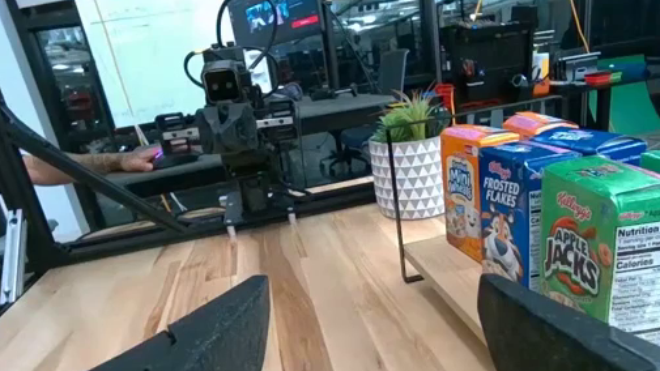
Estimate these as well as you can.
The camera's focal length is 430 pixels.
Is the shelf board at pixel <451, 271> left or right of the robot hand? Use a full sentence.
The shelf board at pixel <451, 271> is positioned to the gripper's right.
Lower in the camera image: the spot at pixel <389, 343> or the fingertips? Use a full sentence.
The spot at pixel <389, 343> is lower in the camera image.
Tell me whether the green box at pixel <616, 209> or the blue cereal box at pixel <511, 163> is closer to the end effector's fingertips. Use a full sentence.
Considering the green box at pixel <616, 209> and the blue cereal box at pixel <511, 163>, the one nearest the gripper tips turns out to be the green box.
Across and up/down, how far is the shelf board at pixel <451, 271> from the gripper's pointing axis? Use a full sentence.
It's 0.100 meters to the right and 0.136 meters down in the gripper's frame.
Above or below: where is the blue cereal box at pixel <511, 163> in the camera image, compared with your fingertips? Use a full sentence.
The blue cereal box at pixel <511, 163> appears above the fingertips in the camera image.
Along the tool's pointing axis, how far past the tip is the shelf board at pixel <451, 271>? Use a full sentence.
To be level with the shelf board at pixel <451, 271>, the gripper must still advance 0.275 meters.
